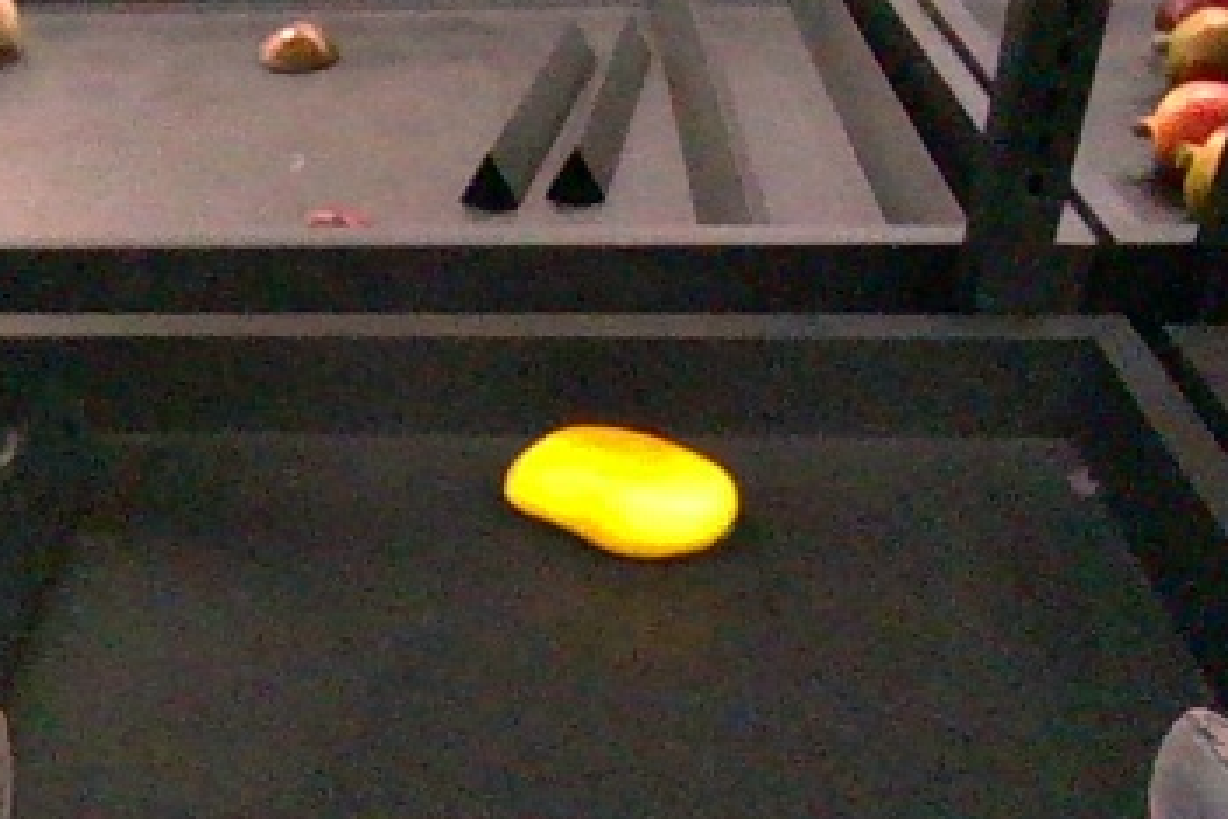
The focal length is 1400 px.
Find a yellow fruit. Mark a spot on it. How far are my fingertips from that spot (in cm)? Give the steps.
Where the fingertips would meet: at (575, 753), depth ≈ 10.0 cm
Yellow fruit: at (641, 495), depth ≈ 73.1 cm
Ahead = object depth - fingertip depth = 73.1 - 10.0 = 63.1 cm
Right of the fingertips ≈ 8.4 cm
Down from the fingertips ≈ 0.6 cm
Total distance = sqrt(ahead^2 + right^2 + down^2) = sqrt(63.1^2 + 8.4^2 + 0.6^2) = 63.7 cm
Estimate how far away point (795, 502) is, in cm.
77.8
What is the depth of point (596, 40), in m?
1.437
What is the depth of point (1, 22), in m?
1.445
